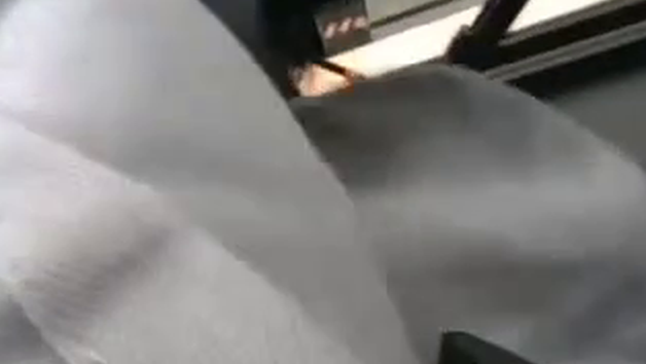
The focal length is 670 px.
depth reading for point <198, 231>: 0.066 m.
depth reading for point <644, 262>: 0.128 m.
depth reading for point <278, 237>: 0.074 m.
